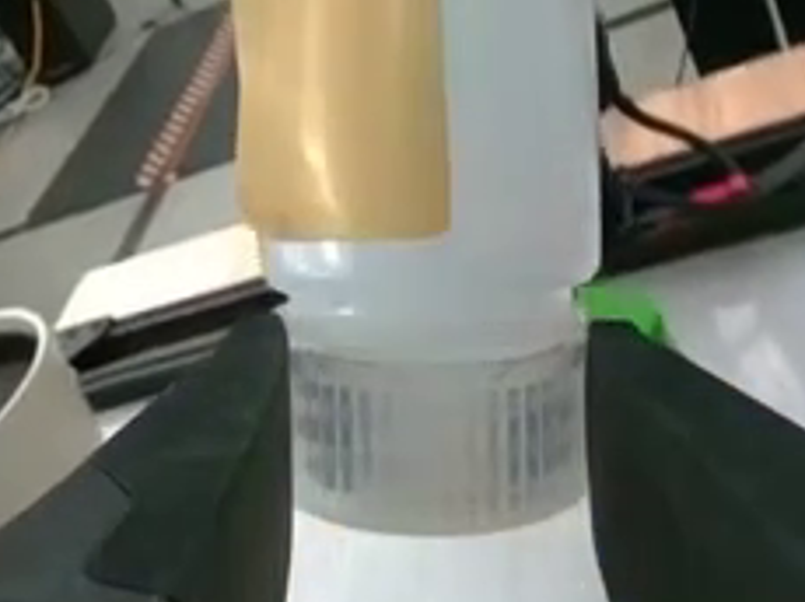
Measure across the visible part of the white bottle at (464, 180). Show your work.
Real span ≈ 3.4 cm
Edges: (244, 186), (598, 177)
Apparent span = sqrt((598 - 244)^2 + (186 - 177)^2) = 354 px
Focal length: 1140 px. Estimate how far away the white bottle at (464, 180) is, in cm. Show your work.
Depth = focal length * real span / apparent span = 1140 * 3.4 / 354 = 10.9 cm
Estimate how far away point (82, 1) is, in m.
4.419
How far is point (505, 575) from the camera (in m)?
0.462
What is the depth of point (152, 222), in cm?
292.9
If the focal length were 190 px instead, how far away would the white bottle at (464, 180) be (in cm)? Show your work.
Depth = focal length * real span / apparent span = 190 * 3.4 / 354 = 1.8 cm
